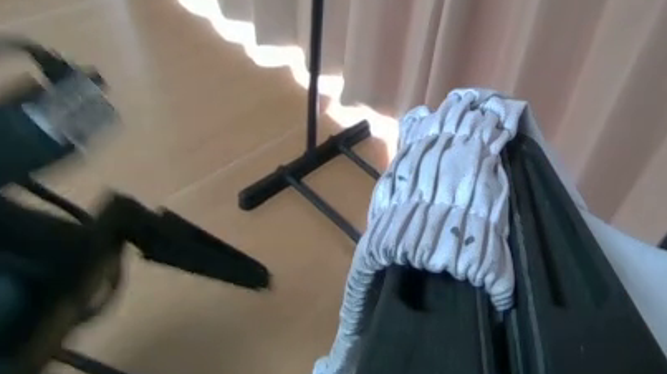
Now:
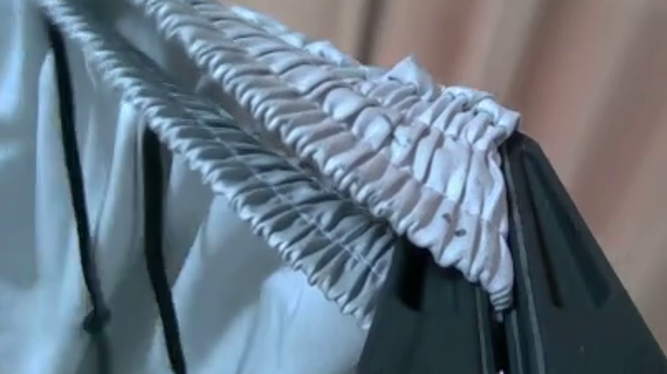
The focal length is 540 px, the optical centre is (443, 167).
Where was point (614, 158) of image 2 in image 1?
[587, 3]
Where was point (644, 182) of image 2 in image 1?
[616, 25]
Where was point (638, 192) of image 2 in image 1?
[610, 36]
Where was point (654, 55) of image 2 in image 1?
out of view
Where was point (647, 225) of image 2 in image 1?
[620, 67]
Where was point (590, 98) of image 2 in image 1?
out of view
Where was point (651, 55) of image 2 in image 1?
out of view
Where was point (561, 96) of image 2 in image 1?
out of view
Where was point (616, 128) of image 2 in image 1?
out of view
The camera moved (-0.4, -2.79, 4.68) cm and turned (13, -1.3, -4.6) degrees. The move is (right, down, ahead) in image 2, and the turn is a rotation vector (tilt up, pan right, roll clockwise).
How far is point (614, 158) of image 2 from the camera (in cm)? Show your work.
Match in image 1: (587, 3)
Lens distortion: small
Without the rotation = (587, 3) rotated by (-13, 1.3, 4.6) degrees = (602, 141)
Disparity in y = 141 - 158 = -17 px
Pixels from centre = 141 - 167 = -26 px
Depth = (focal length · move down - pixels from centre · move ahead) / disparity = (540 · (-2.79) - (-26) · 4.68) / (-17) = (-1506.6 - (-121.68)) / (-17) = -1384.92 / (-17) = 81.5 cm
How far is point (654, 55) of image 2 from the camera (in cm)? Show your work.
Match in image 1: out of view, so can't triangulate
Estimated depth ≈ 74.1 cm
